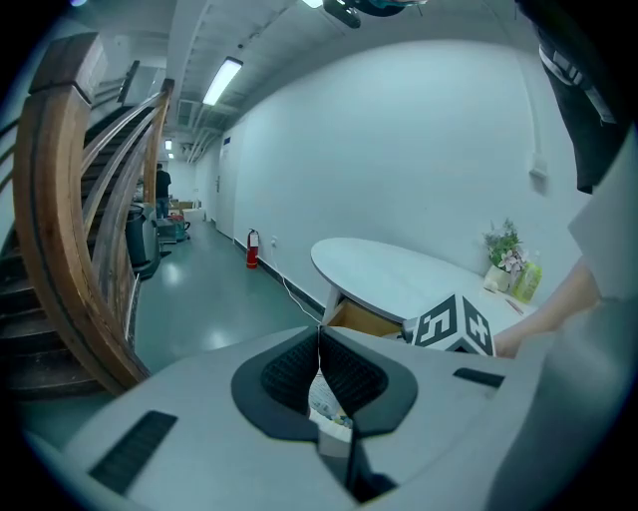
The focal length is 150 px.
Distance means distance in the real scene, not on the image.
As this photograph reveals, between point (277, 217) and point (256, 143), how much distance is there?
3.746ft

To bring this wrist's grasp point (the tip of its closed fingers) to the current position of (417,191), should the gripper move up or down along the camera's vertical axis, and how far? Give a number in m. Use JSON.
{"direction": "up", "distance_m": 0.364}

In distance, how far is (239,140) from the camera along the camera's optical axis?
6.495 ft

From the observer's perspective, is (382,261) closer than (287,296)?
Yes

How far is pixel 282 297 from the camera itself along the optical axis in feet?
4.61

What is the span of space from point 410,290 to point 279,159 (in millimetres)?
1588

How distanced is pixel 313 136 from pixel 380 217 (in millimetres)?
866

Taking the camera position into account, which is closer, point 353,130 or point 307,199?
point 353,130

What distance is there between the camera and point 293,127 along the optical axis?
1.19 metres

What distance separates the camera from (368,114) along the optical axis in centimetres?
74.2

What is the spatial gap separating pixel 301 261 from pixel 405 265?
990 mm

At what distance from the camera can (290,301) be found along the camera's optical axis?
1365mm

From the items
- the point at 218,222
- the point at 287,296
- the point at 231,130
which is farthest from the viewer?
the point at 218,222

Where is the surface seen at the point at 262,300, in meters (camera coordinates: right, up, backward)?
(-0.505, -0.459, -1.310)

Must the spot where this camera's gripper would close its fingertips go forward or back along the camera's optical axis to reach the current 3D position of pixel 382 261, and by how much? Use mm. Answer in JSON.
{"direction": "forward", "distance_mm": 335}

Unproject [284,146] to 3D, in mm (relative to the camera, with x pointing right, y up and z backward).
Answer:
(-324, 1033, -1296)

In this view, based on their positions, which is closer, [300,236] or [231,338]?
[231,338]

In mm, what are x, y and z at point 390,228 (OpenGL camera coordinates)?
(407, 130, -794)

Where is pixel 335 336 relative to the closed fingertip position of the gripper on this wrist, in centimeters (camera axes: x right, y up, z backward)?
(0.3, -0.1, 2.2)

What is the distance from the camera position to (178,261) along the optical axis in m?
1.57

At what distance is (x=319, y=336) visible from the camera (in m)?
0.10

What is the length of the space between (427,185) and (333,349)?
0.86 meters

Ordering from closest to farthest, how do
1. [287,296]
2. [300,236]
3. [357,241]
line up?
1. [357,241]
2. [300,236]
3. [287,296]

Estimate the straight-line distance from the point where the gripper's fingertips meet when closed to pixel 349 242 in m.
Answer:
0.52

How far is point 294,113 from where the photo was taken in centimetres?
115.7

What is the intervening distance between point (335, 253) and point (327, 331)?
0.36 meters

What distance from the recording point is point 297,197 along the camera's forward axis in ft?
4.14
